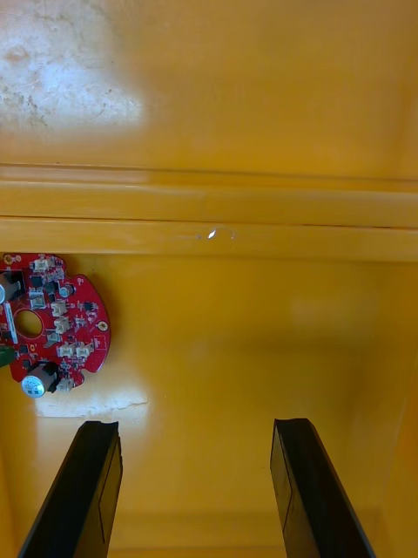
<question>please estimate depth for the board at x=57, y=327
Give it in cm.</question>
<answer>20.7cm.</answer>
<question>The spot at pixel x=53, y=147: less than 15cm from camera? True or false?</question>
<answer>False.</answer>
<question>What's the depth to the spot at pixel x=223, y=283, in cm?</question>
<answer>22.2cm.</answer>
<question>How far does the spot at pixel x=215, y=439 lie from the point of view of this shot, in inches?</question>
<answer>10.1in.</answer>
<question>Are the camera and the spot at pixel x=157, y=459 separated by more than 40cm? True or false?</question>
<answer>False.</answer>
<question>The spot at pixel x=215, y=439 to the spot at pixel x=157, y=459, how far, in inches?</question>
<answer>1.9in.</answer>
